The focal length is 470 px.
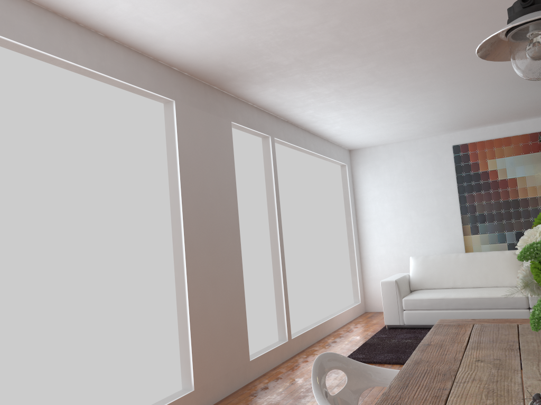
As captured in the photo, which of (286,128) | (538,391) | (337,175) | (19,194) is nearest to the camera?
(538,391)

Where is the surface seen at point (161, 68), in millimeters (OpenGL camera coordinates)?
(-781, 968, -3372)

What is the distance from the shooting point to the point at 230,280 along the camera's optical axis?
386 cm

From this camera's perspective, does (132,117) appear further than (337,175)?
No

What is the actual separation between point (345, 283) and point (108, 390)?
4.28 m

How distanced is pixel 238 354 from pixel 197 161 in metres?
1.60

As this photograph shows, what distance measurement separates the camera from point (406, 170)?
6946 millimetres

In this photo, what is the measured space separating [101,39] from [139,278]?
5766mm

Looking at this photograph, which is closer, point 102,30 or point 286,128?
point 102,30

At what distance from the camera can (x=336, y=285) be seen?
849 centimetres

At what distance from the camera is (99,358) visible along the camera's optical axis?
23.5 feet

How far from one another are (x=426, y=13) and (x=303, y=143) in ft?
9.17

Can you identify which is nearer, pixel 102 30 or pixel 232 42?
pixel 102 30

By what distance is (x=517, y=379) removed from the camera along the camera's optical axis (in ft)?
3.99

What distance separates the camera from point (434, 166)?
6766mm

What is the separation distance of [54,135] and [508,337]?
7341mm

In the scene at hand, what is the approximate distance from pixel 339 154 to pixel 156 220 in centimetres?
354

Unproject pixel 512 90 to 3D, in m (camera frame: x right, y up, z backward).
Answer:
(2.49, 1.15, -4.83)

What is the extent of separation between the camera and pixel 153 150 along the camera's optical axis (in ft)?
27.5

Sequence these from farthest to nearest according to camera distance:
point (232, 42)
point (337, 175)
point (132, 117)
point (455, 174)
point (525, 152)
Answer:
point (337, 175) → point (132, 117) → point (455, 174) → point (525, 152) → point (232, 42)

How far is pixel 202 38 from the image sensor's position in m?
3.04

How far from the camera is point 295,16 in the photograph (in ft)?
9.36

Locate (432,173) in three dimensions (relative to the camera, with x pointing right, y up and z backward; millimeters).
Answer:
(2341, 416, -6775)
